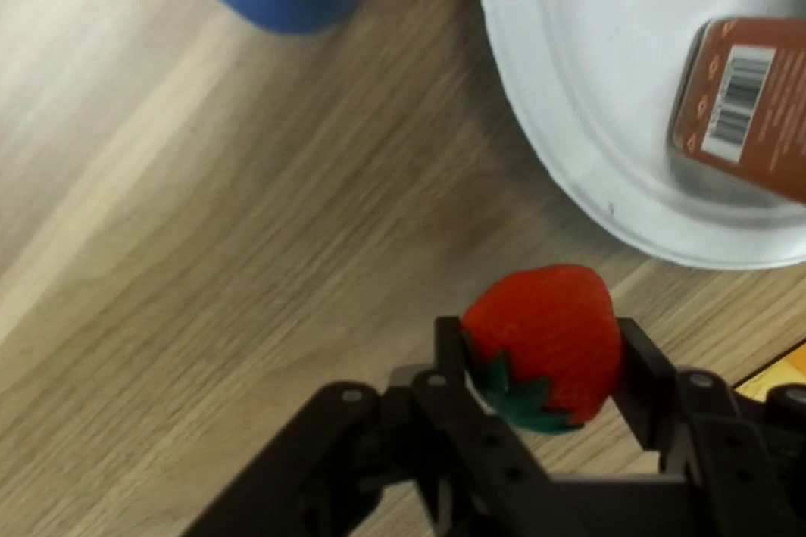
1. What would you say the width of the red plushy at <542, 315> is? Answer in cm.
From the image, the width of the red plushy at <542, 315> is estimated at 4.0 centimetres.
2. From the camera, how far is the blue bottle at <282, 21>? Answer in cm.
From the lens, the blue bottle at <282, 21> is about 9.6 centimetres away.
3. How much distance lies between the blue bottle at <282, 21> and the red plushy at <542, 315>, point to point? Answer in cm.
A string stretched from the blue bottle at <282, 21> to the red plushy at <542, 315> would measure 8.8 centimetres.
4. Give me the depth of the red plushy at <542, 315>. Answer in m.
The distance from the camera to the red plushy at <542, 315> is 0.140 metres.
